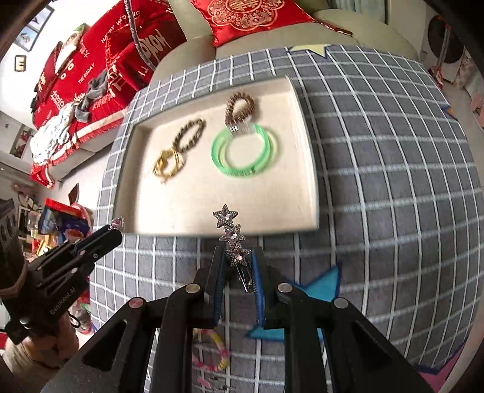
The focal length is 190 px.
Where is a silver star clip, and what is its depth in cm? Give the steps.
Pixel: (226, 217)
Endpoints: (214, 216), (236, 215)
Size in pixels = sqrt((236 - 214)^2 + (216 - 215)^2) = 22 px
Physical size: about 1.6 cm
Depth = focal length * physical size / size in pixels = 190 * 1.6 / 22 = 13.8 cm
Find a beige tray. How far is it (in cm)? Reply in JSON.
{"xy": [278, 199], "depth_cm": 20.7}
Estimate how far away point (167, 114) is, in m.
0.284
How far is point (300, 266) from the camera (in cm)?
18.3
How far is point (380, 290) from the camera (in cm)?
14.3
